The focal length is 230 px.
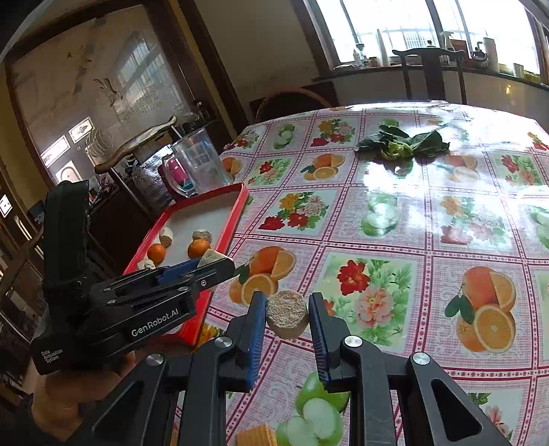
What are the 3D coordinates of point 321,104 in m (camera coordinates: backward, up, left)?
(-1.579, 0.920, -0.350)

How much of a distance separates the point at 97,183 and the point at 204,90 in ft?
3.396

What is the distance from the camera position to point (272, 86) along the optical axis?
168.5cm

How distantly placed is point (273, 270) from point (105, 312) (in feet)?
0.649

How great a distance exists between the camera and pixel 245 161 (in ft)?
1.797

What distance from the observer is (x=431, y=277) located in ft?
0.588

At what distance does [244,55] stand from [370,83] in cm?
102.1

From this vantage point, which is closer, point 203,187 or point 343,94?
point 203,187

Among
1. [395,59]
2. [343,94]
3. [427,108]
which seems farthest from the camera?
[343,94]

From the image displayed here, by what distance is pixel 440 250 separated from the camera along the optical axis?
196 millimetres

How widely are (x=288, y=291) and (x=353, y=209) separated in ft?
0.694

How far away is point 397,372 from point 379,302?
0.139 metres

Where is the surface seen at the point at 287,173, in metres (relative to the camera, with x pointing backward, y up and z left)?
(-0.449, 0.098, -0.026)

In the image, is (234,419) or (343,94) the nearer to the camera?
(234,419)

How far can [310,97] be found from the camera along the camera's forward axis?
62.45 inches

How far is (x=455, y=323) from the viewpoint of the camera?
0.135 meters

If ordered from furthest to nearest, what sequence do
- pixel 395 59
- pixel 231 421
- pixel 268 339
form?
pixel 395 59
pixel 268 339
pixel 231 421

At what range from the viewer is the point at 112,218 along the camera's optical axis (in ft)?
3.492

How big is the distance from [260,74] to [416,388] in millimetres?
2048

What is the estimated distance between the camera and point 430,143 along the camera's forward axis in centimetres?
31.7

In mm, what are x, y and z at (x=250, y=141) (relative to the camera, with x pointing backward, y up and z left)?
(-575, 215, 65)

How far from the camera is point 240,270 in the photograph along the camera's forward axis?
28.8 centimetres

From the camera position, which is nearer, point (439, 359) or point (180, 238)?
point (439, 359)
